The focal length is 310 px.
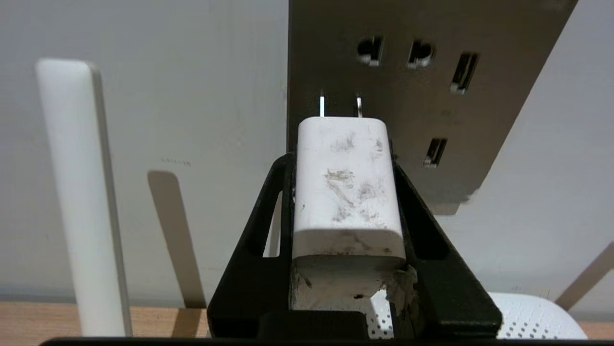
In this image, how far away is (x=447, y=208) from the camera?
162mm

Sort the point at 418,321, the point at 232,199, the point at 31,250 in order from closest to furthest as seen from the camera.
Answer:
the point at 418,321 → the point at 232,199 → the point at 31,250

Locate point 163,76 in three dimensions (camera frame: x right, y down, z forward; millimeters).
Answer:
(-58, -40, 124)

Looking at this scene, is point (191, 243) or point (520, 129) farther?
point (191, 243)

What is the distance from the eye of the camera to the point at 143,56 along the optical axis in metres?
0.120

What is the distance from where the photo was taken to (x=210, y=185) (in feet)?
0.521

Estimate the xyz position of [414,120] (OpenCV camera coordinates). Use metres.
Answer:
(0.042, -0.023, 0.124)

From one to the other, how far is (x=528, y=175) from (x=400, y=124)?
0.250 ft

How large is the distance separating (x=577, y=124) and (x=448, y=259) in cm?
10.6

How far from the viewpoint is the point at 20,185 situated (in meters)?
0.161

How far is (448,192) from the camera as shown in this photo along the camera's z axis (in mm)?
150

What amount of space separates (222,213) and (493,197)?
0.468 ft

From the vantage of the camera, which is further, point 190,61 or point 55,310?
point 55,310

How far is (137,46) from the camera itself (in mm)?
117

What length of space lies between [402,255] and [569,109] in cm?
10.7

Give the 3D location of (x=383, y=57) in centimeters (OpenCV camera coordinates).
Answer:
(2.6, -4.2, 10.9)

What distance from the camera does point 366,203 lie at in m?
0.089

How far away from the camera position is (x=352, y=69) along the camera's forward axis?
0.111 meters

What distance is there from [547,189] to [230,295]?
0.163 metres

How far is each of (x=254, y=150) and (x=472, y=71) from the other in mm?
94

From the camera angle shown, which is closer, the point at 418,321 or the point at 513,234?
the point at 418,321

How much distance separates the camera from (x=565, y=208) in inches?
6.41

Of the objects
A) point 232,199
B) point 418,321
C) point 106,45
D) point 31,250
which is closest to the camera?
point 418,321
